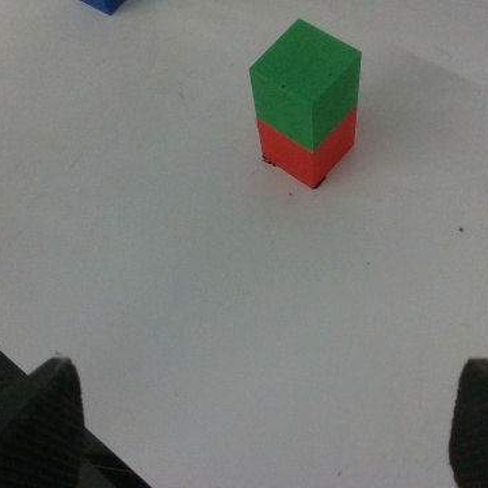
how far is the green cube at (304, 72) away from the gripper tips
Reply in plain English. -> The separation between the fingertips and the green cube at (304, 72) measures 29 cm.
